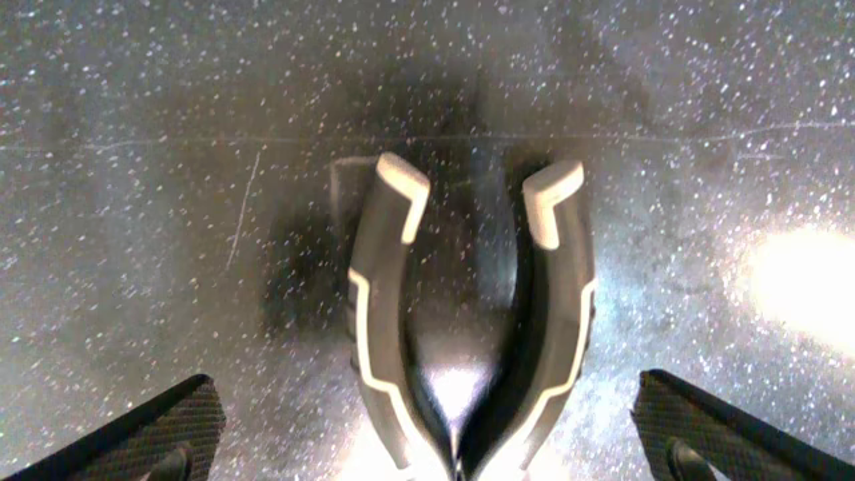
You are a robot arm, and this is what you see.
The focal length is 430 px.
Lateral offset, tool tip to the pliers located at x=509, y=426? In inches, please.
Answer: 0.9 in right
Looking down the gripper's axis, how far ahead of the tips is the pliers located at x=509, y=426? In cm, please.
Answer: 0.6 cm
